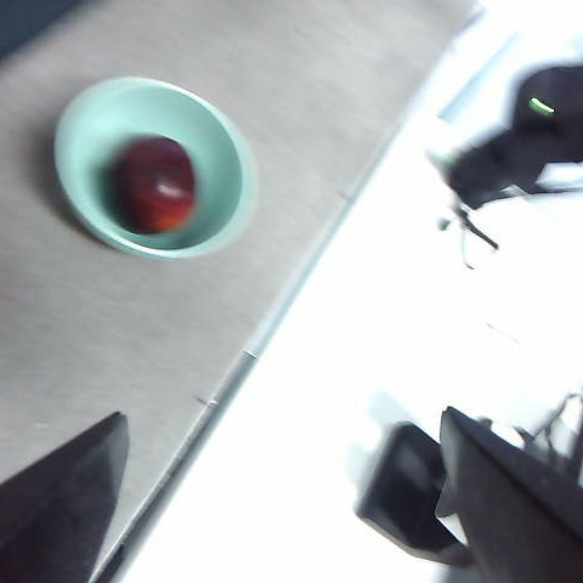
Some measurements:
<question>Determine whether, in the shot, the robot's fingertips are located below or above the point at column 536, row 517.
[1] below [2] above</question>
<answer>[2] above</answer>
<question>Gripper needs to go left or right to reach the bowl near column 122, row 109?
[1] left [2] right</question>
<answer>[1] left</answer>
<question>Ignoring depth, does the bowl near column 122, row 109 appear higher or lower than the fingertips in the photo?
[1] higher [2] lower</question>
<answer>[1] higher</answer>
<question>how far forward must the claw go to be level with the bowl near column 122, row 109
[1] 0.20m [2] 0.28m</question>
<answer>[2] 0.28m</answer>
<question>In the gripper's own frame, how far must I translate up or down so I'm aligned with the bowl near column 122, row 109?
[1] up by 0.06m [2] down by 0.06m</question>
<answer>[1] up by 0.06m</answer>
